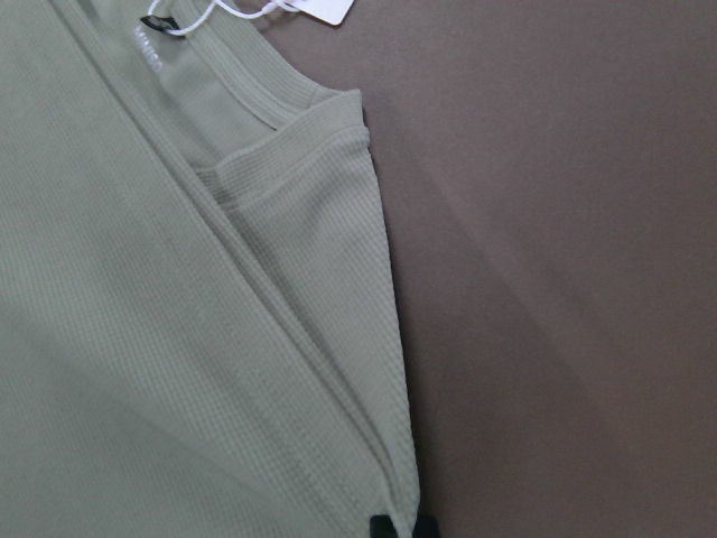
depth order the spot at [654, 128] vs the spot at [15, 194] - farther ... spot at [15, 194]
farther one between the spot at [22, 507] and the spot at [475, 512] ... spot at [22, 507]
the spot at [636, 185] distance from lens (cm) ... 19.0
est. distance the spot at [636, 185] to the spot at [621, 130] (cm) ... 2.2
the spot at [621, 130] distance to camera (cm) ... 19.4
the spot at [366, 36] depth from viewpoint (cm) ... 21.6
